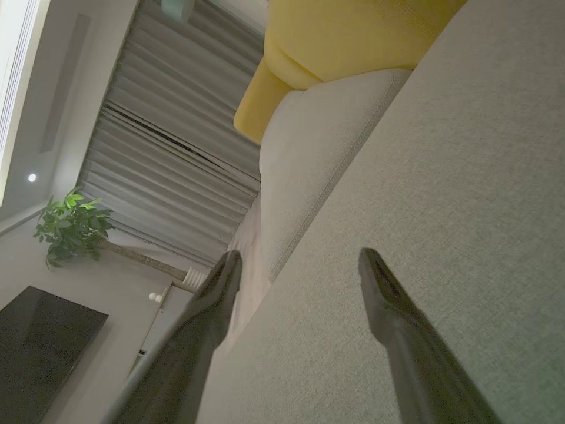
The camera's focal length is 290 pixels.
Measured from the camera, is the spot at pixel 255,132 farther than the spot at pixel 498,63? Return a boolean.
True
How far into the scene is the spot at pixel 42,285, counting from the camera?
In this image, the depth of the spot at pixel 42,285 is roughly 2.74 meters.
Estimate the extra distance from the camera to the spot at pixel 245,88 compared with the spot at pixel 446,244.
From the viewpoint, the spot at pixel 245,88 is farther than the spot at pixel 446,244 by approximately 3.36 meters.
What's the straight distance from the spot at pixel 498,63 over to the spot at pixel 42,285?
The spot at pixel 42,285 lies at a distance from the spot at pixel 498,63 of about 3.59 meters.
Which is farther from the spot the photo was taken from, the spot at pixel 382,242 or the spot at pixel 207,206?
Comparing the spot at pixel 382,242 with the spot at pixel 207,206, the object at greater depth is the spot at pixel 207,206.
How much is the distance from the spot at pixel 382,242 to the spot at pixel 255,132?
As the crow flies, the spot at pixel 382,242 to the spot at pixel 255,132 is 2.74 meters.
